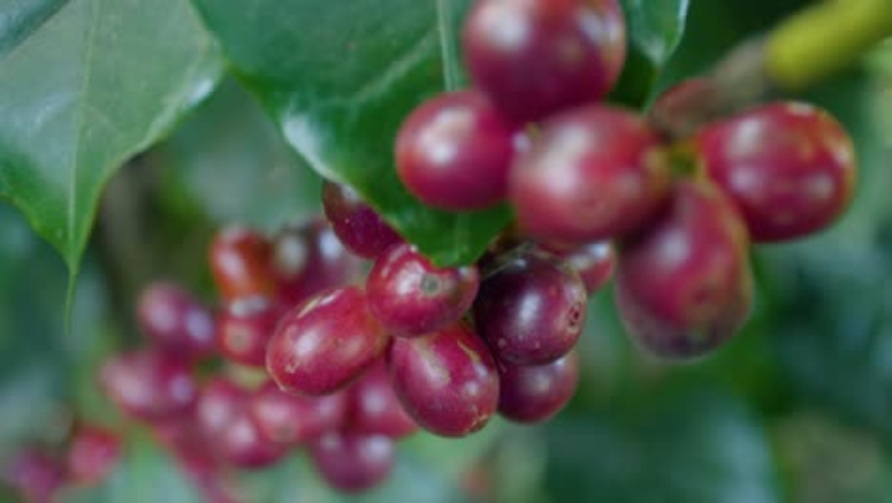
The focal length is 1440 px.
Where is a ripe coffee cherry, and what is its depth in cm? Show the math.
Pixel: (687, 275)
Edge pixels: (664, 355), (711, 185)
Size in pixels = √((711 - 664)² + (355 - 185)²) = 176 px
Real size ≈ 1.5 cm
Depth = focal length × real size / size in pixels = 1440 × 1.5 / 176 = 12.3 cm
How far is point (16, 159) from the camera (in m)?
0.163
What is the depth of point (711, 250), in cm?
12.2
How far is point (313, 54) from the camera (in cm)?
14.5
